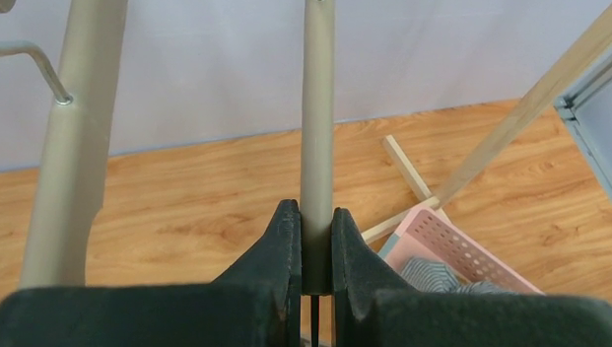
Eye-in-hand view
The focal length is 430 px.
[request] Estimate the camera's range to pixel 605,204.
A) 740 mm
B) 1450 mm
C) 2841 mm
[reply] A)
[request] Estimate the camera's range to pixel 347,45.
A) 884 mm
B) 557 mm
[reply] B)
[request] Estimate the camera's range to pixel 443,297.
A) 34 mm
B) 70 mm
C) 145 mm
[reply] A)
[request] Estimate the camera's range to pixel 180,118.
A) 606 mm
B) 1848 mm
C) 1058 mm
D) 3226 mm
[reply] A)
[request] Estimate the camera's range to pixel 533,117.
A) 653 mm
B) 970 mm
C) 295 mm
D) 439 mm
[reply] D)
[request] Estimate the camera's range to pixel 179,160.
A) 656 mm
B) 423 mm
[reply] A)
